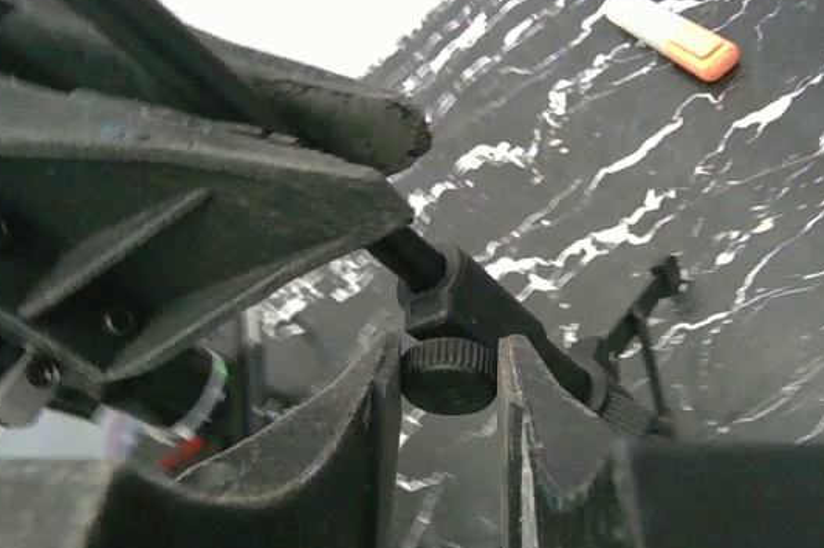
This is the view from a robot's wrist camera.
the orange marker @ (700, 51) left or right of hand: right
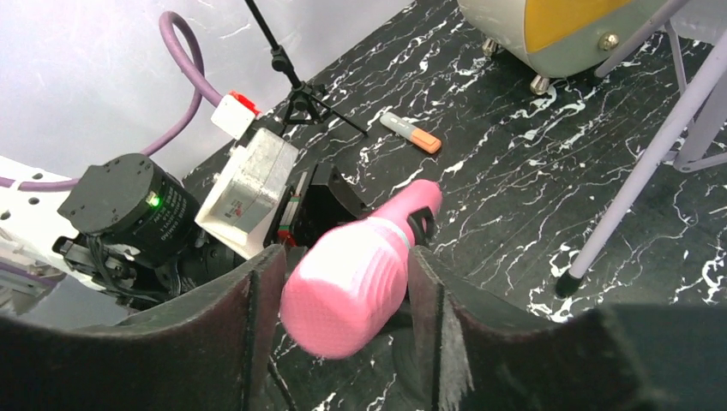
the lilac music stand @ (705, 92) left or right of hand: right
